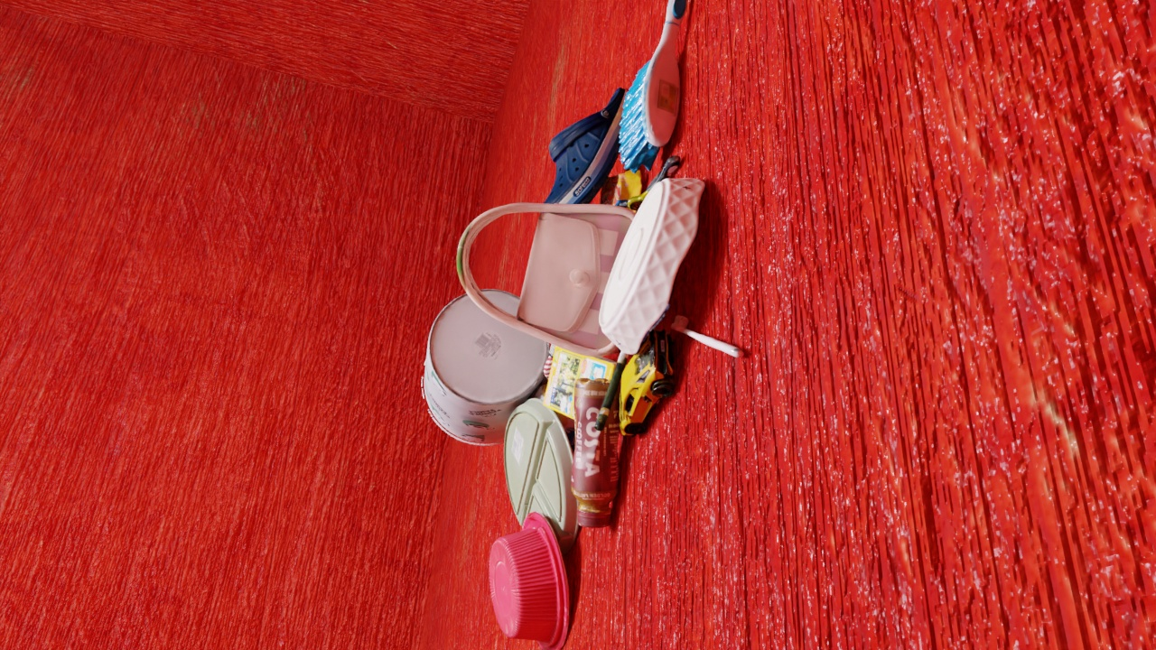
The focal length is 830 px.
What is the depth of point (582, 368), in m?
1.07
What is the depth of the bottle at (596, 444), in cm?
99.0
